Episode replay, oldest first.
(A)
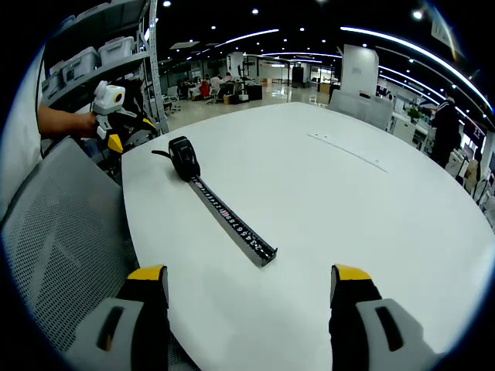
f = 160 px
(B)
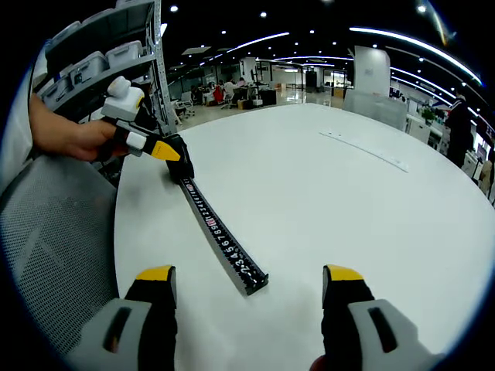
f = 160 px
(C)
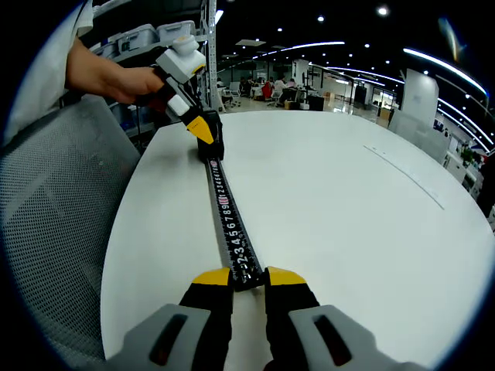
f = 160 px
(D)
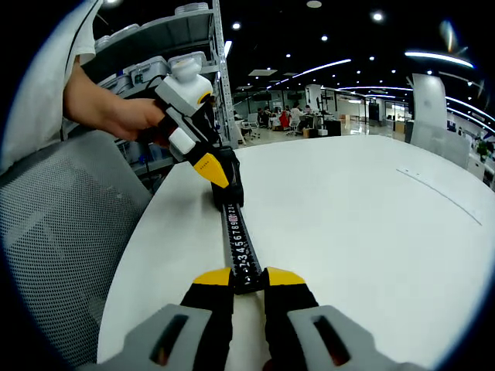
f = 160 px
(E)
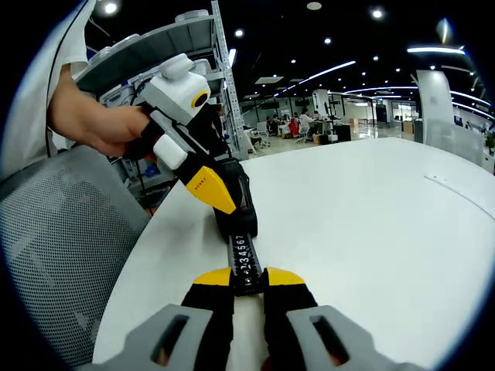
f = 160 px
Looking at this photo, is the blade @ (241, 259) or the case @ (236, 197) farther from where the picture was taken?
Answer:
case
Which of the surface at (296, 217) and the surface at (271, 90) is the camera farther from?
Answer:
surface at (271, 90)
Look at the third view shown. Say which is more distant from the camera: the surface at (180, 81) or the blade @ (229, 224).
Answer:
surface at (180, 81)
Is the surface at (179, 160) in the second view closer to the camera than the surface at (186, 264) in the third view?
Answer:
No
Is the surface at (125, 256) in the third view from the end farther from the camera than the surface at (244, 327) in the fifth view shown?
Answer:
Yes
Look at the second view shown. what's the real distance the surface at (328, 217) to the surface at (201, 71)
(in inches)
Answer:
264.8
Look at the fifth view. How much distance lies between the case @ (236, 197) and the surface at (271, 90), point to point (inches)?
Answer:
256.6
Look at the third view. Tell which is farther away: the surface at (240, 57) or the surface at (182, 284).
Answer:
surface at (240, 57)
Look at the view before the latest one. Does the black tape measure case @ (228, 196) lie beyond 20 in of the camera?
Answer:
No
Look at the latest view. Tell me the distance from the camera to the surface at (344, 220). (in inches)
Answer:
6.8
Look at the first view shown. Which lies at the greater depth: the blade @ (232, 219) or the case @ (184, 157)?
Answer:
case
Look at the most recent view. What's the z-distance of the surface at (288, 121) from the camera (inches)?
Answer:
210.4
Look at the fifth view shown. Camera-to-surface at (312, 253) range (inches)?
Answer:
5.6
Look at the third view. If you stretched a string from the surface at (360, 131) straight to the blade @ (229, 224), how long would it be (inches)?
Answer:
24.8
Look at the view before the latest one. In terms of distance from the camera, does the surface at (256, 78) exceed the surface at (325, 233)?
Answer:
Yes
